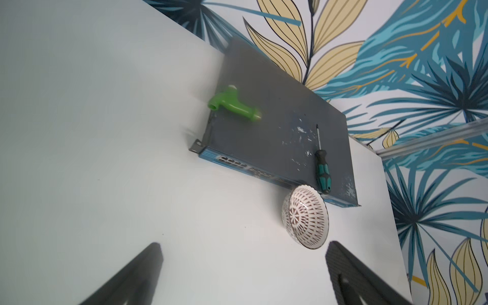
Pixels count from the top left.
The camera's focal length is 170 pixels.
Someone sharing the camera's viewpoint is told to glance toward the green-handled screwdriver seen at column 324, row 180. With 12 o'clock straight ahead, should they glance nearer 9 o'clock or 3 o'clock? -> 3 o'clock.
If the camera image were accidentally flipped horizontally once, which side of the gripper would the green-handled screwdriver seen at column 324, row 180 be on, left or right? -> Left.
